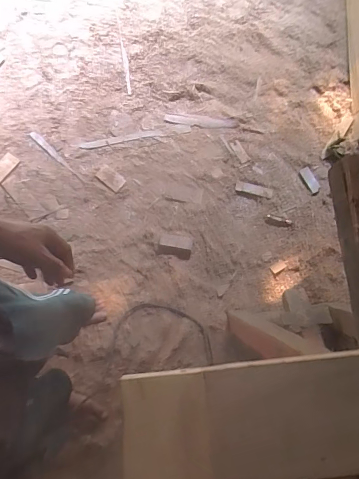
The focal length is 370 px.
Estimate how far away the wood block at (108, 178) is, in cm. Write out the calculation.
Edge pixels: (98, 169), (122, 188)
Actual size ≈ 10.7 cm
Size in the image = √((122 - 98)² + (188 - 169)²) = 31 px
Depth = focal length × actual size / size in the image = 370 × 10.7 / 31 = 127.7 cm
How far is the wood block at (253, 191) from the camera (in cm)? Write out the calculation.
Edge pixels: (235, 185), (273, 194)
Actual size ≈ 13.3 cm
Size in the image = √((273 - 235)² + (194 - 185)²) = 39 px
Depth = focal length × actual size / size in the image = 370 × 13.3 / 39 = 126.2 cm
